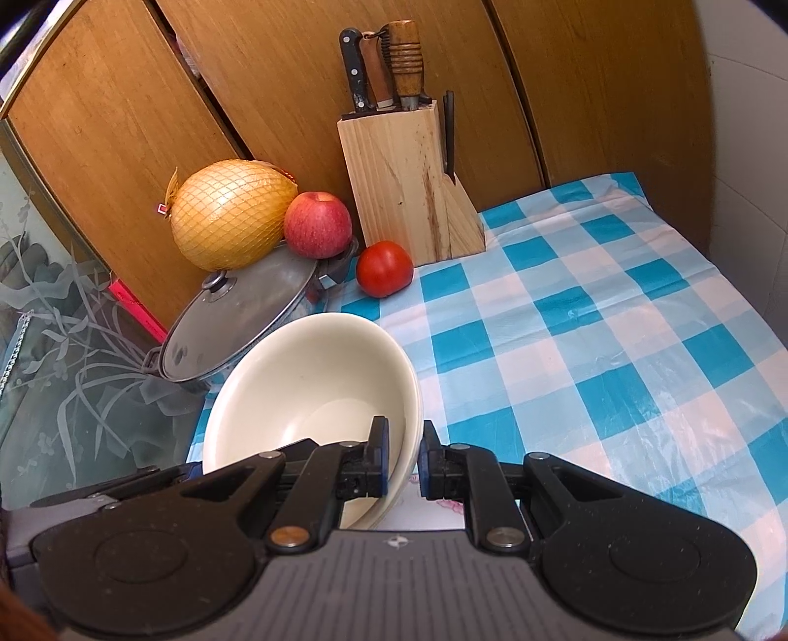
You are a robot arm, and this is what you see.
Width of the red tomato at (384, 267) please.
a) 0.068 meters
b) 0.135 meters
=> a)
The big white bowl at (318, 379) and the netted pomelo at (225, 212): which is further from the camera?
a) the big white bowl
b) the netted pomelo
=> b)
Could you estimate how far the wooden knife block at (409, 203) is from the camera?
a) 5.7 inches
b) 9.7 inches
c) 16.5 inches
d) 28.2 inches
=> c)
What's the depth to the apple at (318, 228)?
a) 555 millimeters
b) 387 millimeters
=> b)
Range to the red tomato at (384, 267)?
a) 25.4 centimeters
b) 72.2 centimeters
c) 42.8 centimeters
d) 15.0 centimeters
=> c)
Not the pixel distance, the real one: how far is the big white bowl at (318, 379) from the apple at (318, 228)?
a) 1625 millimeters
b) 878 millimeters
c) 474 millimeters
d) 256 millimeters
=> d)
